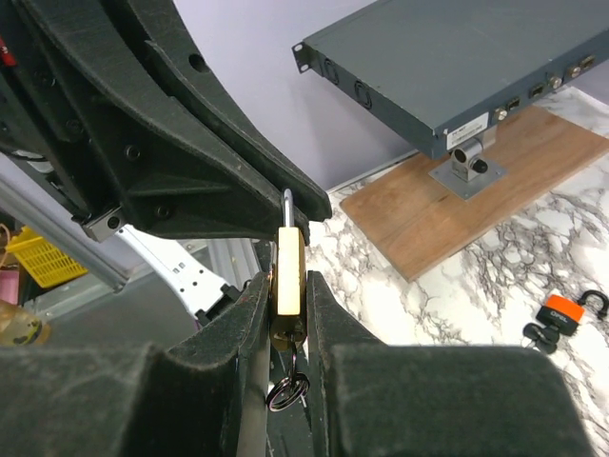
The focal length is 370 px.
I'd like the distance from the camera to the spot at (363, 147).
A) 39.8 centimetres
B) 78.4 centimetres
B
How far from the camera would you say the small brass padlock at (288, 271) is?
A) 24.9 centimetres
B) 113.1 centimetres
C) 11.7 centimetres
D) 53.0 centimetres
C
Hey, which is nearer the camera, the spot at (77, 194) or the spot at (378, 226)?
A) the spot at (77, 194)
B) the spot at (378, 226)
A
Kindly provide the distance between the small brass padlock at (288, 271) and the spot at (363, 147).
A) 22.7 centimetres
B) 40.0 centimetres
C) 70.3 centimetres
C
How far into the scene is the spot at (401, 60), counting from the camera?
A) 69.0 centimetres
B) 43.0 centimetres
B
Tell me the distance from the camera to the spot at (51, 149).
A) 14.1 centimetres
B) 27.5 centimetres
A
